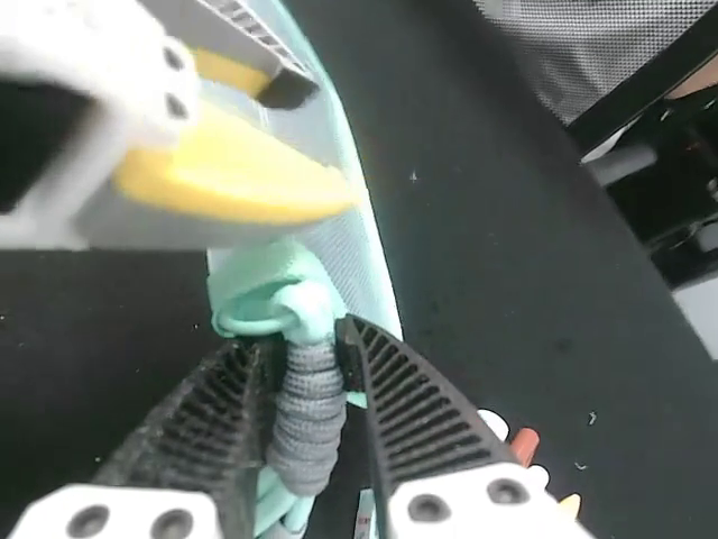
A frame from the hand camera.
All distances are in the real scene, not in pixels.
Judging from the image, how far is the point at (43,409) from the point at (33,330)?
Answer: 3.2cm
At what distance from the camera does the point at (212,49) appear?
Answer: About 12.9cm from the camera.
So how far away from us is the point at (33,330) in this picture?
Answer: It's about 20.4cm away.
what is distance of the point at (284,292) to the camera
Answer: Around 12.0cm.
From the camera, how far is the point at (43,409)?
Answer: It's 19.5cm away.
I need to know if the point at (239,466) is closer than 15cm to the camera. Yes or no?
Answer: yes
